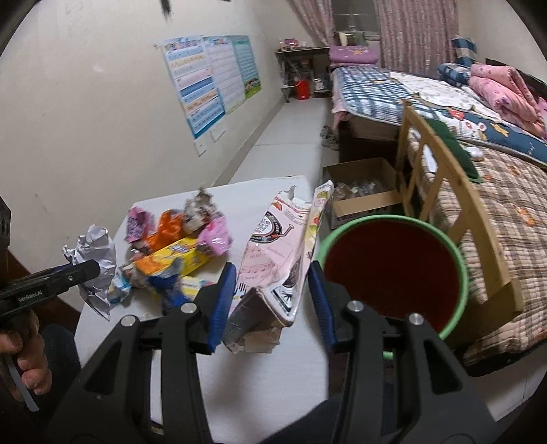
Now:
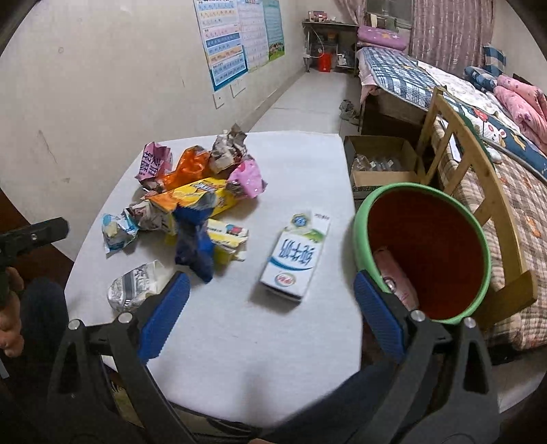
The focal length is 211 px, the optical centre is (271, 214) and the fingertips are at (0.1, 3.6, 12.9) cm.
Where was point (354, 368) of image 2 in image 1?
[321, 397]
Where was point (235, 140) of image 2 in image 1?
[202, 201]
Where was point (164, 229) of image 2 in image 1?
[148, 288]
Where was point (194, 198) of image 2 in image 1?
[169, 262]
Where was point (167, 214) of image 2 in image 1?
[147, 278]
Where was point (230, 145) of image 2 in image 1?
[199, 207]
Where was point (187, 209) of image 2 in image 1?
[156, 278]
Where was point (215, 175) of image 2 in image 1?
[190, 235]
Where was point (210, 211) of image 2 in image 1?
[177, 276]
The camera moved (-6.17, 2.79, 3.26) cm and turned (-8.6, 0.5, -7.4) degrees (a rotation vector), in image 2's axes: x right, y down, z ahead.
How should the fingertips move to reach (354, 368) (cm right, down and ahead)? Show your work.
Match in image 1: (321, 397)
Lens distortion: too large to triangulate
Estimated depth ~ 17.8 cm
Right of the camera ~ 9.3 cm
Down from the camera ~ 17.4 cm
From the fingertips = (right, down, depth) - fingertips = (9.3, 17.4, 17.8) - (0.1, 3.6, 12.9) = (9.2, 13.8, 4.9) cm
Between the fingers? no
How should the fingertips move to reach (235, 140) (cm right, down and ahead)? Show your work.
Match in image 1: (202, 201)
Lens distortion: small
With the camera's turn undone = (202, 201) rotated by (8.6, -0.5, 7.4) degrees = (203, 159)
Parallax in x = 203 - 235 = -32 px
Pixels from centre = 203 - 271 = -68 px
Depth = (focal length * move right - pixels from centre * move ahead) / parallax = (211 * (-6.17) - (-68) * 3.26) / (-32) = (-1301.87 - (-221.68)) / (-32) = -1080.19 / (-32) = 33.8 cm
Right of the camera ~ -6.2 cm
Down from the camera ~ -12.7 cm
From the fingertips = (right, down, depth) - fingertips = (-6.2, -12.7, 33.8) - (0.1, 3.6, 12.9) = (-6.3, -16.3, 20.9) cm
Between the fingers? no
